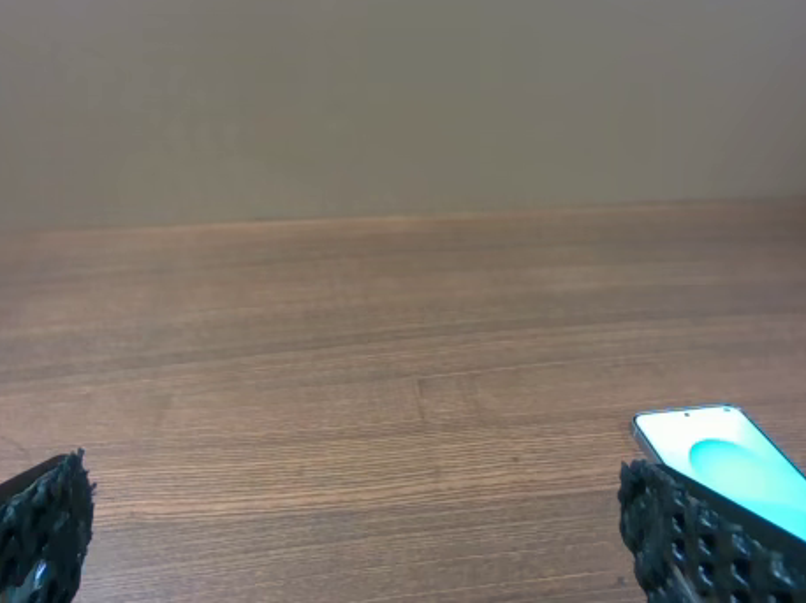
<question>Is the phone located at the right of the gripper, in this picture? (yes/no)</question>
<answer>Yes</answer>
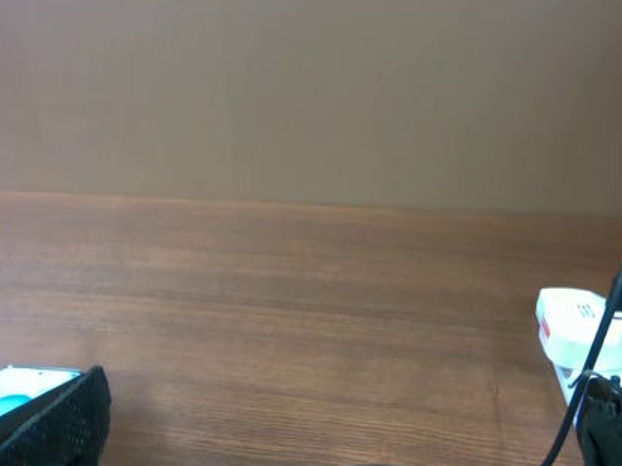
<question>Is the phone located at the right of the gripper, in this picture? (yes/no)</question>
<answer>No</answer>
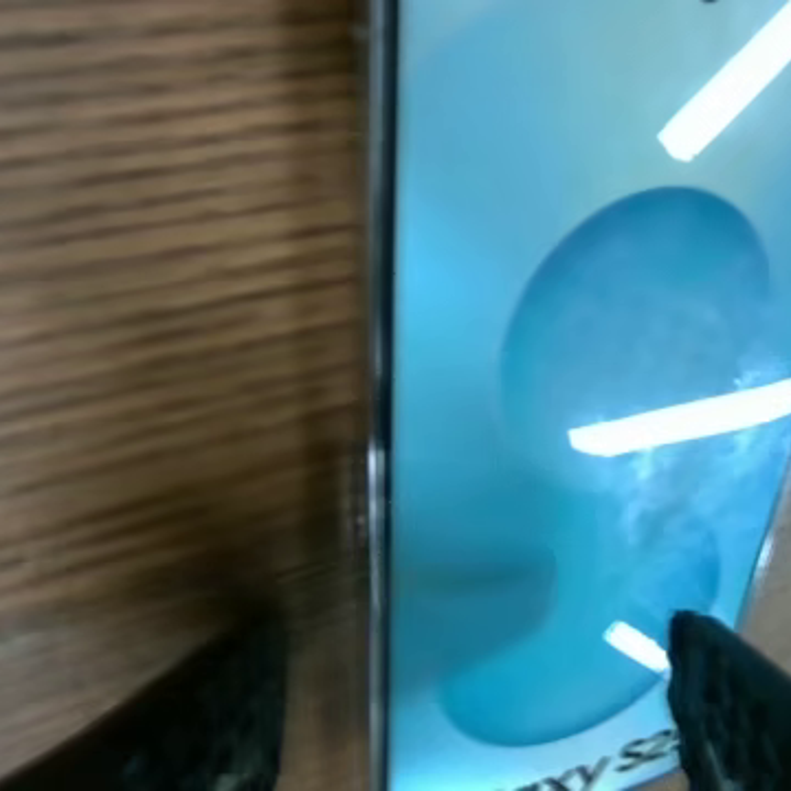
<question>Is the phone located at the right of the gripper, in this picture? (yes/no)</question>
<answer>Yes</answer>
